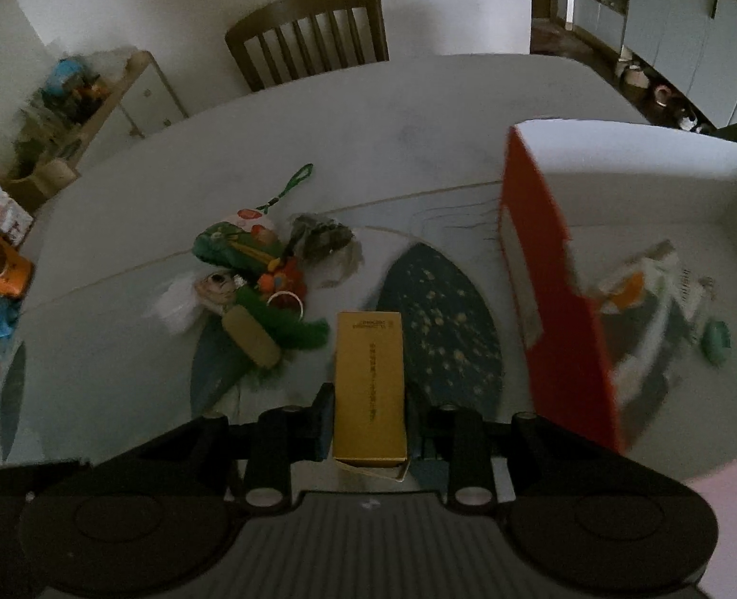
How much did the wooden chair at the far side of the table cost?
The photo can't show what the chair cost.
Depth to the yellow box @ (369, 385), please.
about 12.4 centimeters
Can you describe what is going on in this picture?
A black gripper is holding a small gold-coloured box above a pale table decorated with dark leaf shapes. A pile of small colourful items lies on the table to the left, and an open red box with a white interior sits on the right with a few things inside. A wooden chair and some cabinets are in the background.
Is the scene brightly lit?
No, the picture is rather dim, with muted colours.
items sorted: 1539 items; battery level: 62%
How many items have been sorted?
1539 items
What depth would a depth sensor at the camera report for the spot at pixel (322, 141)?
about 36.8 centimeters
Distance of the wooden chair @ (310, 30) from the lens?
about 80.9 centimeters
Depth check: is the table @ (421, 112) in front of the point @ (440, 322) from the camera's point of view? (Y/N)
N
